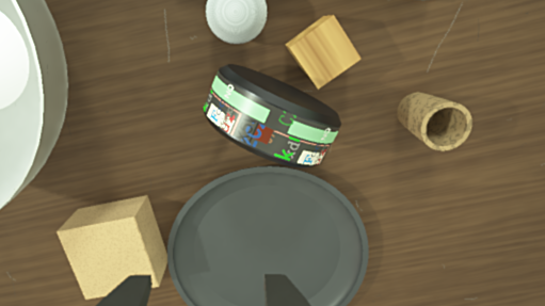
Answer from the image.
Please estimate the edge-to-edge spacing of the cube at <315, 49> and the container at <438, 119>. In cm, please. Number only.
5

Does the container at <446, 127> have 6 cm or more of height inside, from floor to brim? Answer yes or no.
No.

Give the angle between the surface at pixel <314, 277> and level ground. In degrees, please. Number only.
0

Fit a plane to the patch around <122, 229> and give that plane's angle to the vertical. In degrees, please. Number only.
90

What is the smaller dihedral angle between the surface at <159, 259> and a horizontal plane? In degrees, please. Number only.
90

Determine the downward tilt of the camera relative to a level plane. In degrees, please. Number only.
70

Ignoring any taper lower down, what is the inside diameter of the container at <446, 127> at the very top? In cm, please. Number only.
3

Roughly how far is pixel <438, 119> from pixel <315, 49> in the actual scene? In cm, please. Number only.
11

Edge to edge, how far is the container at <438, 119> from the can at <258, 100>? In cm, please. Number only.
5

